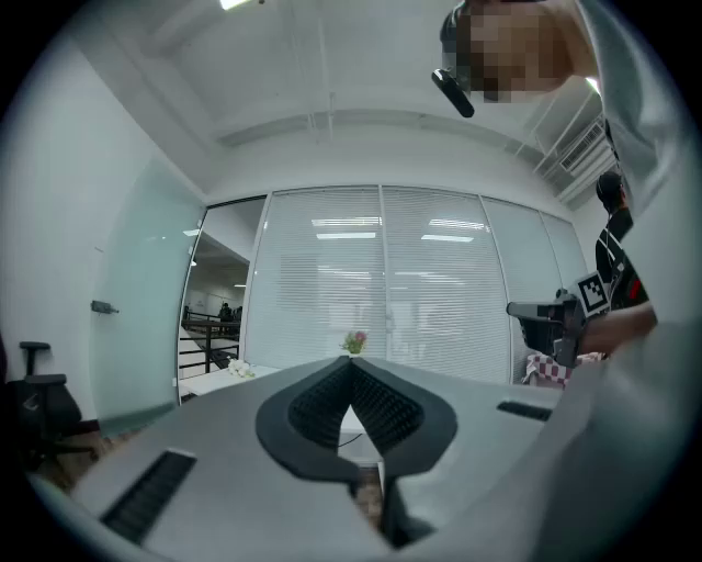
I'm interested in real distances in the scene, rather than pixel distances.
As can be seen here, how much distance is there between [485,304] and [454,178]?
1416 mm

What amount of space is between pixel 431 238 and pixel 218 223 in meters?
2.42

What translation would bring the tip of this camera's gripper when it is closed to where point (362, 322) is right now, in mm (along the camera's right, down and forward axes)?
(74, 252, 1081)

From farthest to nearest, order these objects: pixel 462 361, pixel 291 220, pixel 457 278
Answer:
pixel 291 220
pixel 457 278
pixel 462 361

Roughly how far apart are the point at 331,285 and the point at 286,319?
43.3 centimetres

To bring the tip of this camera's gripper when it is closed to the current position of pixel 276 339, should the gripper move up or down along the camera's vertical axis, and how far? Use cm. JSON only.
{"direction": "down", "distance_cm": 39.4}

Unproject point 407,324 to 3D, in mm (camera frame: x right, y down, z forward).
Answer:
(417, 325, 1172)

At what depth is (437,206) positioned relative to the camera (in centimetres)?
144.4

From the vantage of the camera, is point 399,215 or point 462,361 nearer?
point 462,361

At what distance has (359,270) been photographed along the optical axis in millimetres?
1295

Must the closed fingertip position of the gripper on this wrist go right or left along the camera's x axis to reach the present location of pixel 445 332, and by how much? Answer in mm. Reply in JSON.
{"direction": "right", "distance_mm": 722}

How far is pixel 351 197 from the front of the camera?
1.49 metres

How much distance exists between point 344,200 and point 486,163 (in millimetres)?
2121

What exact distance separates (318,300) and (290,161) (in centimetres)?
162.5

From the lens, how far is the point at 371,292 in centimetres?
124.9

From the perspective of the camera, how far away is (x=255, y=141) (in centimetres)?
178.0

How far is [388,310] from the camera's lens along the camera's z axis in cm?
119.5

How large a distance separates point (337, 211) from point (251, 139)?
1953mm

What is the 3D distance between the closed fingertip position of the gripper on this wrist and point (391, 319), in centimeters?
113.3

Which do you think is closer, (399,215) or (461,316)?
(461,316)

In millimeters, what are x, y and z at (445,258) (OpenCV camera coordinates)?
(812, -192, 1302)

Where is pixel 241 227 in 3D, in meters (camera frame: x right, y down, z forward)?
(-1.379, -0.669, 1.813)

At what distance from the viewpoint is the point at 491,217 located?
4.634 ft

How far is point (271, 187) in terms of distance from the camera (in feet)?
4.90

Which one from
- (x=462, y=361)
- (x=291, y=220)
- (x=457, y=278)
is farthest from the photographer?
(x=291, y=220)

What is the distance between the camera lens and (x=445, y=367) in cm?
107.9

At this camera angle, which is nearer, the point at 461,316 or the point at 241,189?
the point at 461,316
